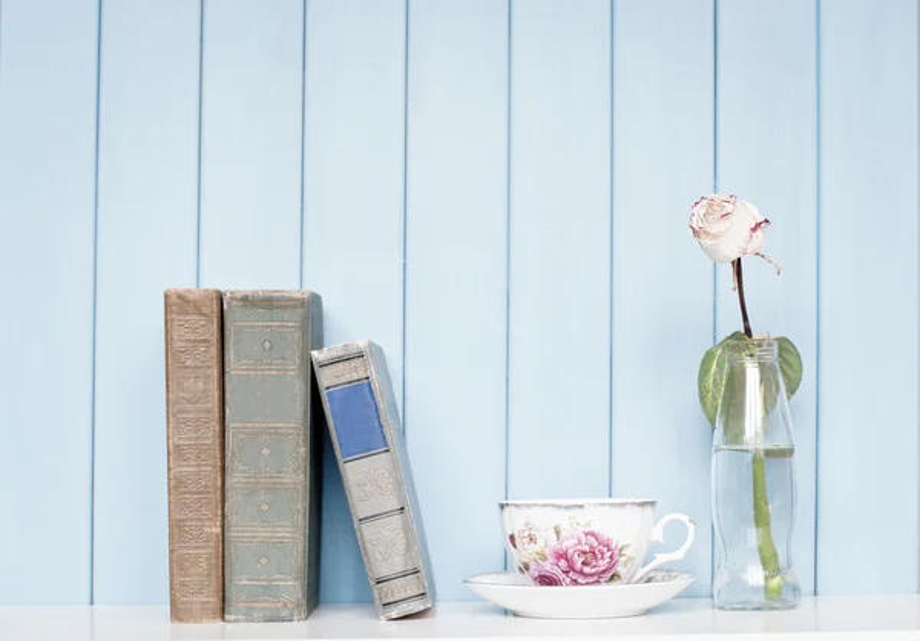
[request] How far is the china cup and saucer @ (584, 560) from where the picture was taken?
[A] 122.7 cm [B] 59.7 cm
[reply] A
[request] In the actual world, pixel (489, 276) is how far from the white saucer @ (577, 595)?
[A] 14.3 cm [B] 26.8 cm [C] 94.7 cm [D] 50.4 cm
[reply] B
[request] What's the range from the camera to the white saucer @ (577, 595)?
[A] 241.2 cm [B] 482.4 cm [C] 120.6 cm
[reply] C
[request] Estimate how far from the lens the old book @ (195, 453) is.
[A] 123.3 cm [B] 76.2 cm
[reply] A
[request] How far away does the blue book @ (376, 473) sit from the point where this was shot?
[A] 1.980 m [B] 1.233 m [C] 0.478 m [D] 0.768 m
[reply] B
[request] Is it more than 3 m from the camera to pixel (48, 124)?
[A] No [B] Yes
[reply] A
